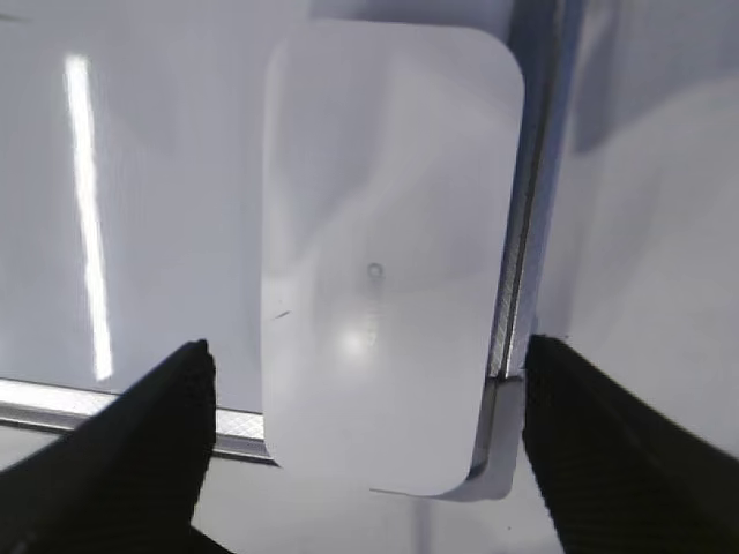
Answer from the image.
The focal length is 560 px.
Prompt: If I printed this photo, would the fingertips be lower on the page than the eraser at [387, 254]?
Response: yes

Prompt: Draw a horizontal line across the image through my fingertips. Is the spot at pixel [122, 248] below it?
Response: no

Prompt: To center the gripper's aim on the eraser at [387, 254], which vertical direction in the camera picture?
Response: up

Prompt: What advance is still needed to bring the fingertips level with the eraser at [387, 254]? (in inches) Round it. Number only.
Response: 1

